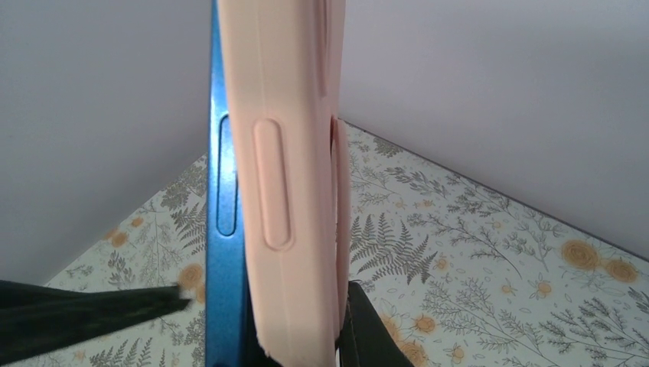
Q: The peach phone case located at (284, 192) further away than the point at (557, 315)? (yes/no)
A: no
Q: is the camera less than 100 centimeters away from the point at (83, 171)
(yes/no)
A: yes
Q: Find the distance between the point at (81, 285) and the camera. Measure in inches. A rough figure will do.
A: 20
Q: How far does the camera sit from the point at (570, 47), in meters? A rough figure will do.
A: 0.29
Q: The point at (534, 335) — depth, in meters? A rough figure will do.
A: 0.36
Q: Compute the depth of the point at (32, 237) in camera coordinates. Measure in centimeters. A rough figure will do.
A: 55
